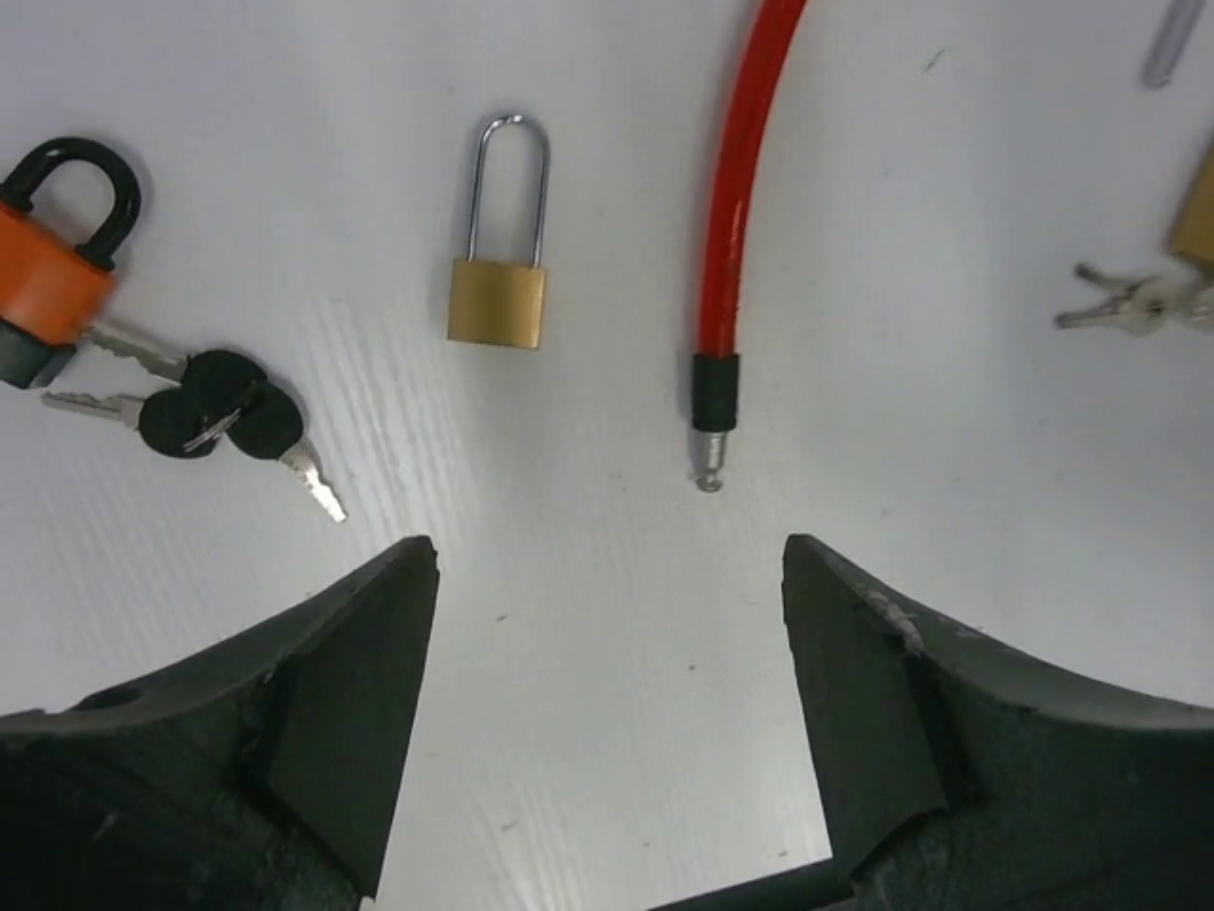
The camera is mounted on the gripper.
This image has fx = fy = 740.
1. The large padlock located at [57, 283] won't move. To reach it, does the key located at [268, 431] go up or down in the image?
up
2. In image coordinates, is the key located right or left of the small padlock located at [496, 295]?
left
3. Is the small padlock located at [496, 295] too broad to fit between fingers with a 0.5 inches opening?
Yes.
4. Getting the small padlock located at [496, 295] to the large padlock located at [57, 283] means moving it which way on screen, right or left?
left
